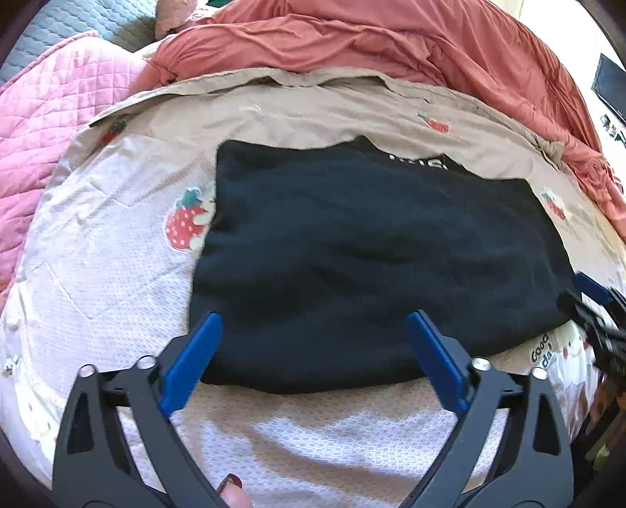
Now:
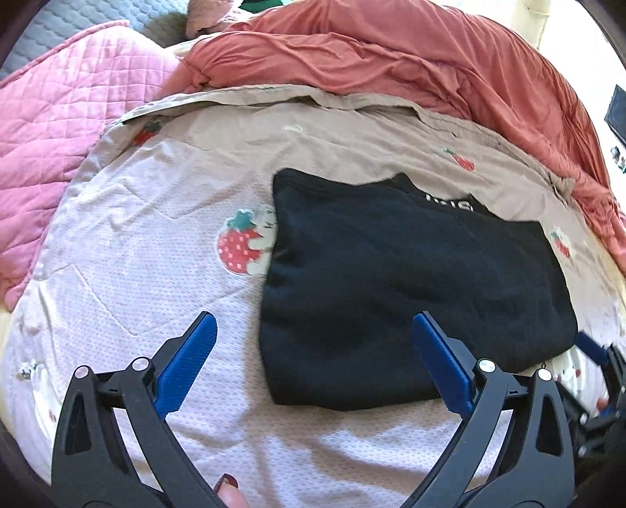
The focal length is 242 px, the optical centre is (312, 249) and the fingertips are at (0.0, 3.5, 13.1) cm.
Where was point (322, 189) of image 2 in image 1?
[266, 156]
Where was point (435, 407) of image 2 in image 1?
[404, 393]
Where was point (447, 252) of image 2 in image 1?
[413, 211]
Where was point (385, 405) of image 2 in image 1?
[335, 389]
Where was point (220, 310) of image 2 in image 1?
[161, 287]
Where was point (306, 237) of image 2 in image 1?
[242, 204]
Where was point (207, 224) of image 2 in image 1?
[158, 207]
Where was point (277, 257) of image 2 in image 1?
[212, 226]
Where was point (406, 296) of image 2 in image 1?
[359, 258]
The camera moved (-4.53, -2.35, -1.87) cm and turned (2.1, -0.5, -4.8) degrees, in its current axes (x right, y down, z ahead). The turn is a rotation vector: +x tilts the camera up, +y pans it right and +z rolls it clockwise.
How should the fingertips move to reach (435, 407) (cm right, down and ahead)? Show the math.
In image 1: (404, 393)
Lens distortion: too large to triangulate
Depth by eye ≈ 14.3 cm
Right of the camera ≈ 9.8 cm
Down from the camera ≈ 12.6 cm
Offset = (right, down, depth) - fingertips = (9.8, 12.6, 14.3) - (0.0, 3.5, 13.1) = (9.8, 9.1, 1.2) cm
Between the fingers? no
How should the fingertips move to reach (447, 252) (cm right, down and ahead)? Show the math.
In image 1: (413, 211)
Lens distortion: too large to triangulate
Depth by eye ≈ 21.6 cm
Right of the camera ≈ 13.6 cm
Down from the camera ≈ 0.3 cm
Offset = (right, down, depth) - fingertips = (13.6, 0.3, 21.6) - (0.0, 3.5, 13.1) = (13.6, -3.2, 8.5) cm
Between the fingers? no
